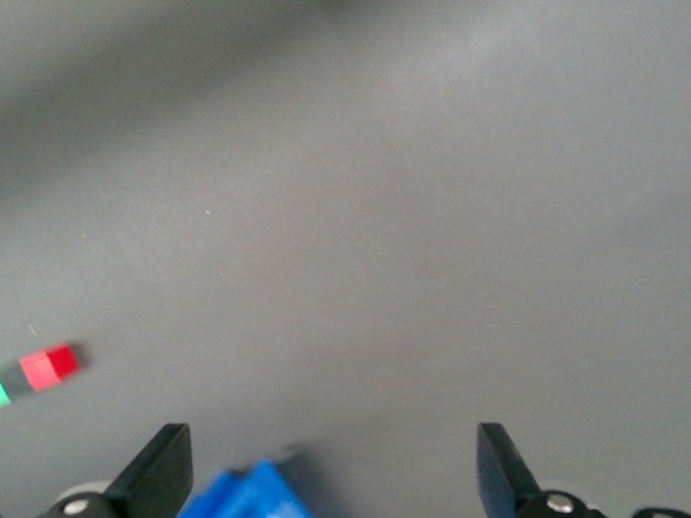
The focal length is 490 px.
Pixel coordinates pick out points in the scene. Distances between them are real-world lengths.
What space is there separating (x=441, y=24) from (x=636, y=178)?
25.9 cm

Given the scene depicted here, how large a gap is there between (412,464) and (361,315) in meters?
0.20

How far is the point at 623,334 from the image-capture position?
1.756 feet

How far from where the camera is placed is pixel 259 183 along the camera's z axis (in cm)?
53.1

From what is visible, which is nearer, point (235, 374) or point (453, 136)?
point (453, 136)

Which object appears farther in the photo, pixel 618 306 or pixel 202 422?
pixel 202 422

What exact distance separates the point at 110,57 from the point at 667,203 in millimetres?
609

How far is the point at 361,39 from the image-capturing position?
0.50m

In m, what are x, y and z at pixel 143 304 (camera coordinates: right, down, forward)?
(-0.232, 0.052, 0.563)

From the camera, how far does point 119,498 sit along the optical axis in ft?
0.37

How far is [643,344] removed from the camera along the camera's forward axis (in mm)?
536

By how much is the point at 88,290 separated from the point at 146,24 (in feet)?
0.98

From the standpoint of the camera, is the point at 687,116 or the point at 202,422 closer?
the point at 687,116

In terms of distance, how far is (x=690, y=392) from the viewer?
1.777 ft

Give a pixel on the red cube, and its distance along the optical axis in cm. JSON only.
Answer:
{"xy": [52, 363], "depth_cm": 55.1}

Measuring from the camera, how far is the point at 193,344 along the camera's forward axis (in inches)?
22.32

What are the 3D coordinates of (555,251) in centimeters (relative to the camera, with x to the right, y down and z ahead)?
(22.8, -0.8, 52.4)

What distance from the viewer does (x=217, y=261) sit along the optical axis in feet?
1.80
